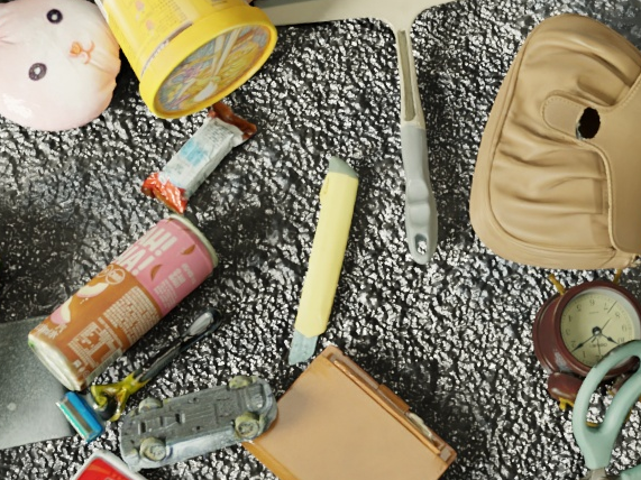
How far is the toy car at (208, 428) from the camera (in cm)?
76.9
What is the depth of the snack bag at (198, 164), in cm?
84.1
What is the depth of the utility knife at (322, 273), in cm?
82.8
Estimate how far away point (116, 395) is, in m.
0.783
